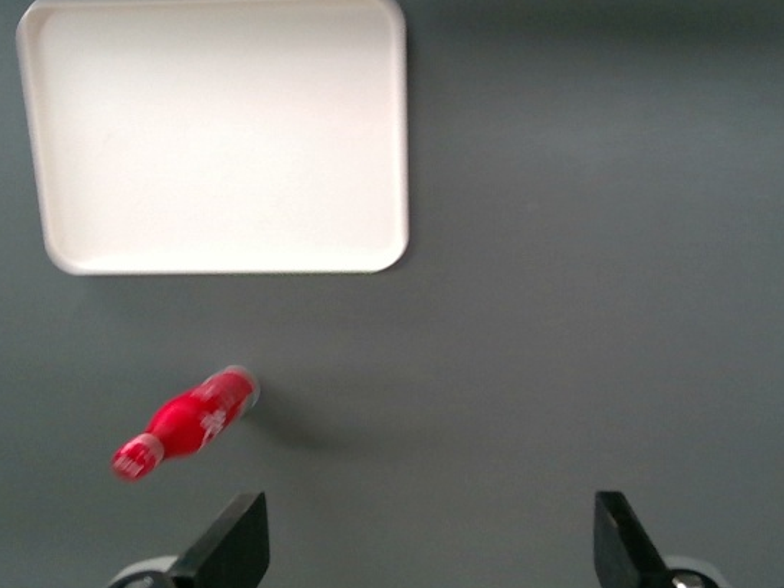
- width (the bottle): 5.3 centimeters.
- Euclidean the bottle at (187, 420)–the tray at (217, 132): 29.0 centimeters.
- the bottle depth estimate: 49.3 centimeters.
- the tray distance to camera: 56.5 centimeters.
